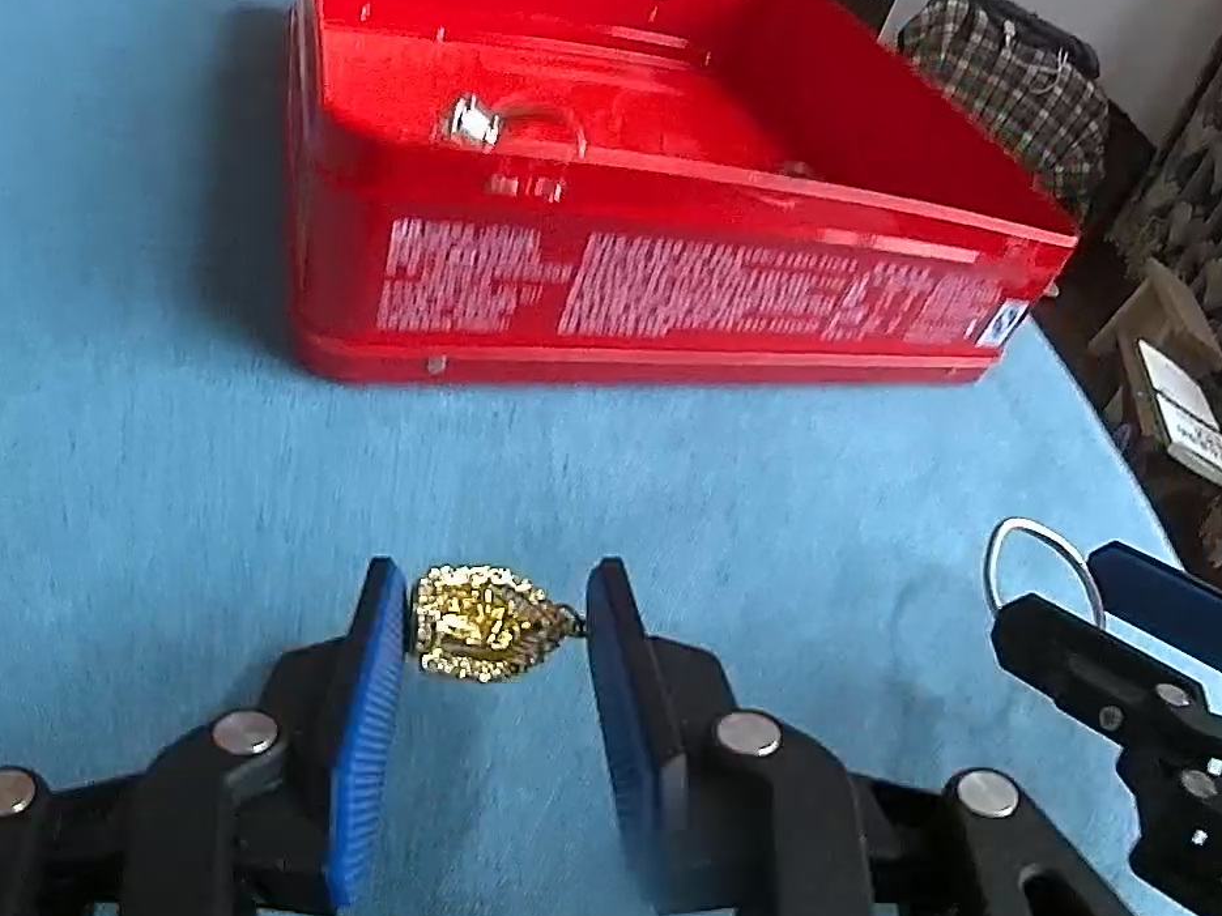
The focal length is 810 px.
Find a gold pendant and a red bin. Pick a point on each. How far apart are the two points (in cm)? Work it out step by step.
Gold pendant: pixel (480, 621), depth ~ 12.0 cm
Red bin: pixel (590, 156), depth ~ 15.9 cm
Offset in the image plane ~ 8.6 cm
Depth offset = 15.9 - 12.0 = 3.9 cm
Distance = sqrt(offset in the image plane**2 + depth offset**2) = sqrt(8.6**2 + 3.9**2) = 9.4 cm
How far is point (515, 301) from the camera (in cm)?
18.4
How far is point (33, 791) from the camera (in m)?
0.062
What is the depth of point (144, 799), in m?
0.063
